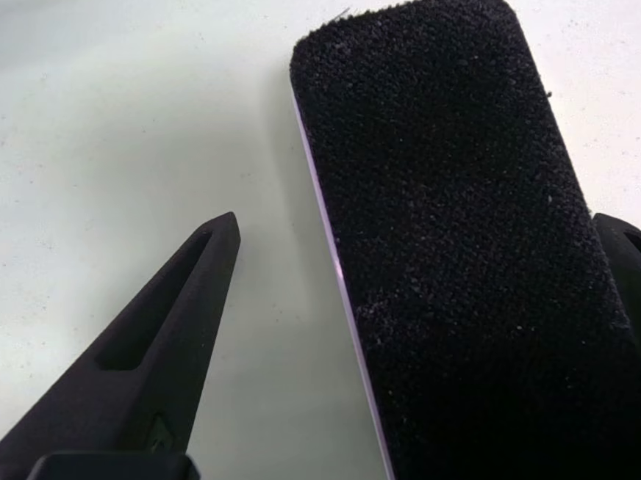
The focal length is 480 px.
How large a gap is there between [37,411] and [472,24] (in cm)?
11.0

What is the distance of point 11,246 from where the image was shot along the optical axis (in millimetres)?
149

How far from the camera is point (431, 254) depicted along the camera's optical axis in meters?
0.098

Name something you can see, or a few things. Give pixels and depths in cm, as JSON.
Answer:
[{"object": "black oblong bar", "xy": [449, 252], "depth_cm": 9.8}]

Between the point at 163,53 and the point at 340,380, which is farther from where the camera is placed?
the point at 163,53

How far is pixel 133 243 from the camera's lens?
143 mm

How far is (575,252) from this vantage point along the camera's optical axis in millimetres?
93

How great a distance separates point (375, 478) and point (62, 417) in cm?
8.1

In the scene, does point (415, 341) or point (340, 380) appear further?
point (340, 380)

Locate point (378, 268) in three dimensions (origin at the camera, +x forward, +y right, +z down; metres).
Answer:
(0.100, 0.013, 0.006)

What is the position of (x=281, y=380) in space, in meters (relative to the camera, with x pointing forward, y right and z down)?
(0.130, -0.010, 0.038)

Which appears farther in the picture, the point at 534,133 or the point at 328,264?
the point at 328,264

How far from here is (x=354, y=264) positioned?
101 mm

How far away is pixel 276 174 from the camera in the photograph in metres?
0.140

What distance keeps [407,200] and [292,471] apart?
7.8 centimetres

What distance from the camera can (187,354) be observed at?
3.59 inches

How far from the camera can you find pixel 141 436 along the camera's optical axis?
0.238ft
